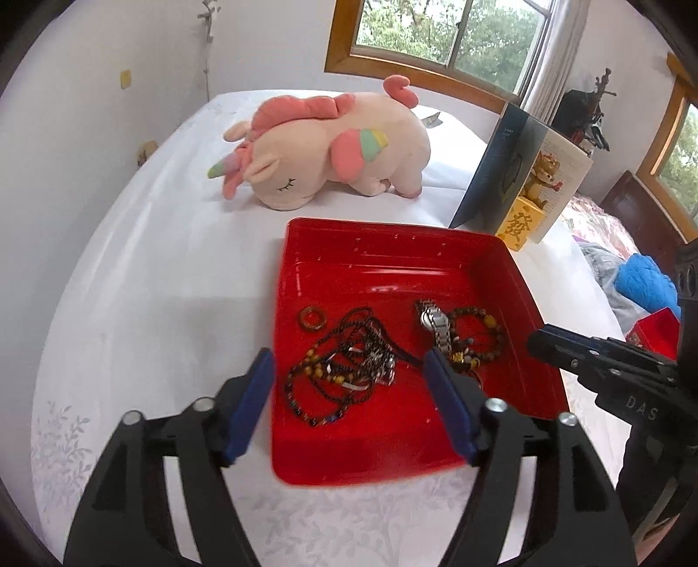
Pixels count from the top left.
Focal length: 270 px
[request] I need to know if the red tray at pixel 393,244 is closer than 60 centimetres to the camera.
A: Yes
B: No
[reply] A
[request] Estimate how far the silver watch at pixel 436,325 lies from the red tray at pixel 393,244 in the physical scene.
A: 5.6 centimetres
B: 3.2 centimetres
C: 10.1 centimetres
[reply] C
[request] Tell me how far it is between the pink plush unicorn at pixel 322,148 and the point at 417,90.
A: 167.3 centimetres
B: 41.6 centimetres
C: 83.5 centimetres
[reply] A
